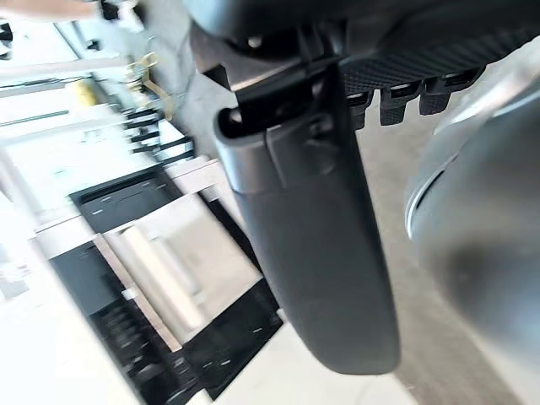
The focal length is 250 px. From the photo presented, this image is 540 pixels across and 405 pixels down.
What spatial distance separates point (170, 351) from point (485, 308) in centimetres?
94.8

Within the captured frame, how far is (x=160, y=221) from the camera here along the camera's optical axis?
3.205 feet

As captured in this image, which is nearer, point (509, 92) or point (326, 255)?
point (326, 255)

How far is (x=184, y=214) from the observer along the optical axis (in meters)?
1.020

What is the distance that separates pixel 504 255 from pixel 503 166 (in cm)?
5.5

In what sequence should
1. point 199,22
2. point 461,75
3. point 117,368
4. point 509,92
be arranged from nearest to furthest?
1. point 199,22
2. point 461,75
3. point 509,92
4. point 117,368

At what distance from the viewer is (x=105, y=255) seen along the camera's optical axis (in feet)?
2.872

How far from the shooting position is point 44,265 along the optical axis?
0.846m

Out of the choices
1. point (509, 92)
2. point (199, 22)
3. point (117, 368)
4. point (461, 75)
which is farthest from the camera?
point (117, 368)

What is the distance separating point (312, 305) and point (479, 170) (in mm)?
175

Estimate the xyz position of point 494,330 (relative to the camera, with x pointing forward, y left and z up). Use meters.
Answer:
(0.113, -0.098, -0.056)

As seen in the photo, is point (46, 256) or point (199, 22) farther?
point (46, 256)

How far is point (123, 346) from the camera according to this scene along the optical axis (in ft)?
2.623

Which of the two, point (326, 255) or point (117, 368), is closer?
point (326, 255)

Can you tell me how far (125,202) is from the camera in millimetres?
982

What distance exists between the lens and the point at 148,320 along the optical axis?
2.756ft

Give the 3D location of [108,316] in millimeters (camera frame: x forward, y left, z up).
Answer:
(820, 536, -357)

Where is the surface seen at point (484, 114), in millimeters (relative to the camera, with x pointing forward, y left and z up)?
(139, -114, 50)

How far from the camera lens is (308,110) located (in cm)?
4.6

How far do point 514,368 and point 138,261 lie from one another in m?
0.990

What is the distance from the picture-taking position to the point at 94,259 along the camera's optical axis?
2.812 ft

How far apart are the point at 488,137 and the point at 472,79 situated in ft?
0.388

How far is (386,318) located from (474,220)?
14.8 cm
